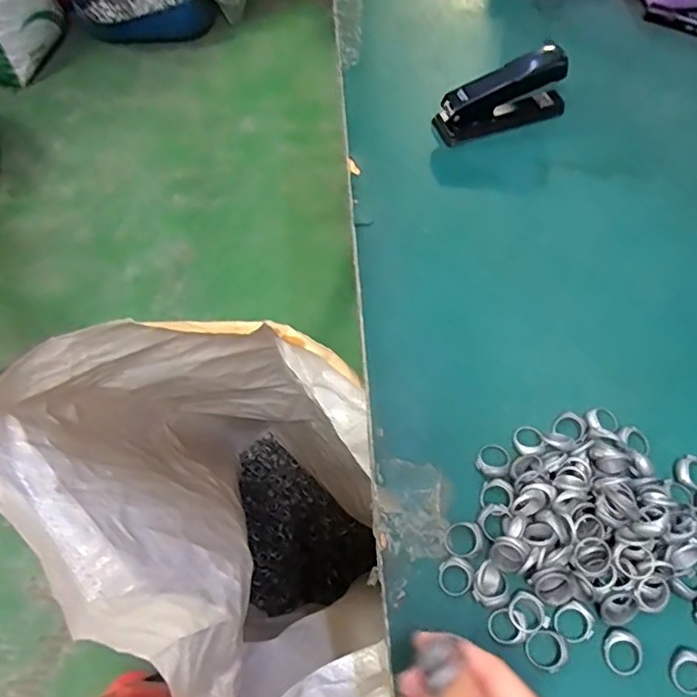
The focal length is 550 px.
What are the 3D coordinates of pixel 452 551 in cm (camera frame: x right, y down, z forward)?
(6.8, 13.2, 34.9)

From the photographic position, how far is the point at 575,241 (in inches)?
18.46

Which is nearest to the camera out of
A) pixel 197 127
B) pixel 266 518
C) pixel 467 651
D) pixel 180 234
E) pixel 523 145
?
pixel 467 651

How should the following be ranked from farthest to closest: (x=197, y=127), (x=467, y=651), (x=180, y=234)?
(x=197, y=127)
(x=180, y=234)
(x=467, y=651)

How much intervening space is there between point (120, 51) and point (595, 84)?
67.64 inches

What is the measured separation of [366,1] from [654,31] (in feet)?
1.045

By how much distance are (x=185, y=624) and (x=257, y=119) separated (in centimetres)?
158.2

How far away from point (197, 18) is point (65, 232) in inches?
32.98

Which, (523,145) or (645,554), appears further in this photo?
(523,145)

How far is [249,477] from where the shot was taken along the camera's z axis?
1069 millimetres

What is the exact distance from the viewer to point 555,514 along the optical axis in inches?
13.49

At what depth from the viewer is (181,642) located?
1.208 feet

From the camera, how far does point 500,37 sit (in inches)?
24.29

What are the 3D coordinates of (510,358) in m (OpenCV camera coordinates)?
(0.124, 0.008, 0.419)

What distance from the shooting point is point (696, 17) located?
618 mm

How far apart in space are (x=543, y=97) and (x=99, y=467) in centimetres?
55.8

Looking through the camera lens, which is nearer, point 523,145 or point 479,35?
point 523,145

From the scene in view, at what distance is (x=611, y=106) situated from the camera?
1.799ft

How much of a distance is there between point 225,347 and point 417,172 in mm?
248

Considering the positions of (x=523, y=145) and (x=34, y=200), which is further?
(x=34, y=200)

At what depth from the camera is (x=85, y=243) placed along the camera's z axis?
4.859ft

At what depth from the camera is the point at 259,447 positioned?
3.622ft

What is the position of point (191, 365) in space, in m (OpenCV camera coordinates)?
(-0.159, 0.018, 0.561)
